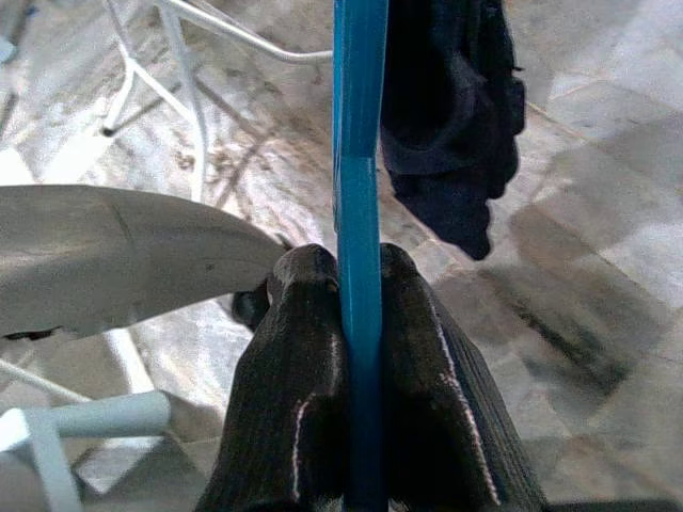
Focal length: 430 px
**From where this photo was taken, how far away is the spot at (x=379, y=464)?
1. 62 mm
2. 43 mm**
1

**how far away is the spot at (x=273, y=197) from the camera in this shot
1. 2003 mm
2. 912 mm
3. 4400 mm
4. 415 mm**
2

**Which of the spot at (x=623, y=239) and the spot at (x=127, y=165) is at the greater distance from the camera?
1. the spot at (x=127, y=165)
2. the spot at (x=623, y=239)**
1

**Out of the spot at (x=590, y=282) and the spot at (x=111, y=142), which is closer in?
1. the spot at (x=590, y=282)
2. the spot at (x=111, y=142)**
1

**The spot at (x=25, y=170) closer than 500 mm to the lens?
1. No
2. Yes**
1

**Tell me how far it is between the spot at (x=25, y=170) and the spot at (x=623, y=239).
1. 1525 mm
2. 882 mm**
1

